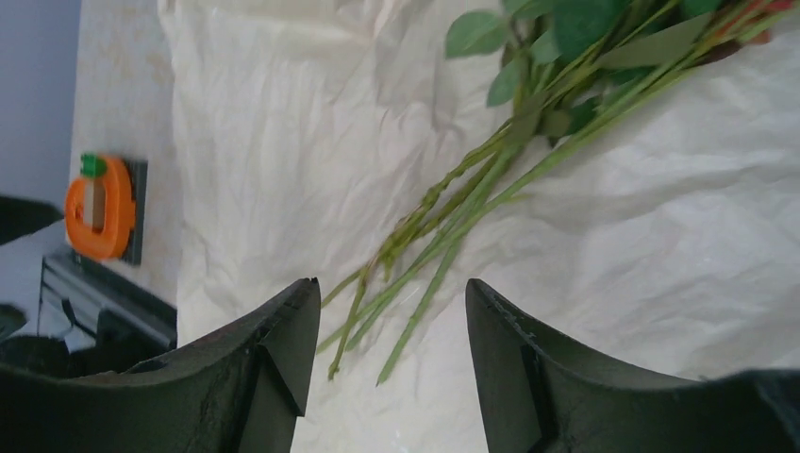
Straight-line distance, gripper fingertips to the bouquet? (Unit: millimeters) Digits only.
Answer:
144
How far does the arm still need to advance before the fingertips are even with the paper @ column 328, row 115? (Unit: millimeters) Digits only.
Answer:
183
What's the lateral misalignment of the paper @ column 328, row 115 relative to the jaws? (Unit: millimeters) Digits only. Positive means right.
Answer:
-49
